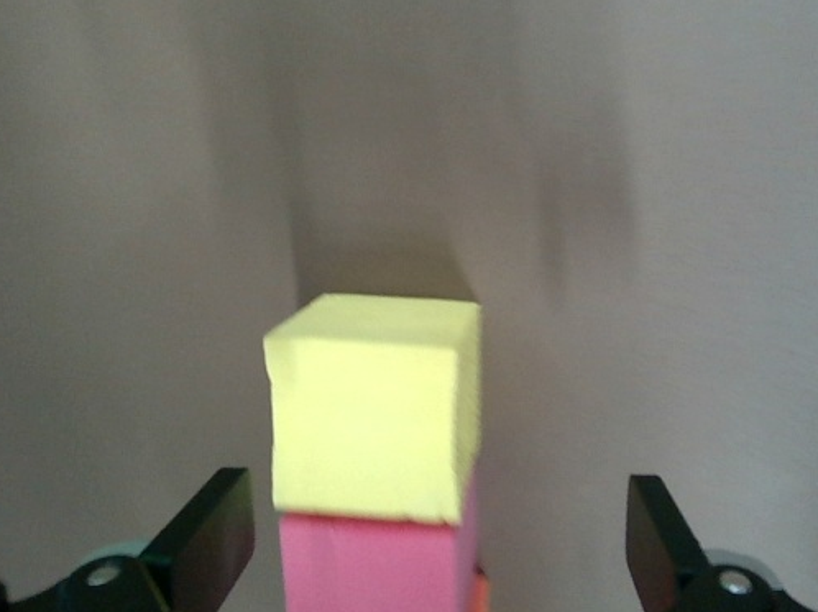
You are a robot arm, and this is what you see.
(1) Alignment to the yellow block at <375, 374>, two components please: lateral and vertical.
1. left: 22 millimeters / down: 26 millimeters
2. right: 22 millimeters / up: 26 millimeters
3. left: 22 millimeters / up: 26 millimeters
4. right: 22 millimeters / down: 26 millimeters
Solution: 3
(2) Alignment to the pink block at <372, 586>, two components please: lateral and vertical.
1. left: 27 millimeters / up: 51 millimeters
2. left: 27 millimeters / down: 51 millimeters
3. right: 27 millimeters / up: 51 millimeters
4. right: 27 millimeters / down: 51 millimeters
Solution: 2
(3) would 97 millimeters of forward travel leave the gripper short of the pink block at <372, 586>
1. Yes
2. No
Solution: 2
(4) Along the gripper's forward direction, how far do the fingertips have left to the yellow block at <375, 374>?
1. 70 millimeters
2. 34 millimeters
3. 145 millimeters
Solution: 2
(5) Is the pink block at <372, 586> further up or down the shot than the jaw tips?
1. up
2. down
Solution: 2
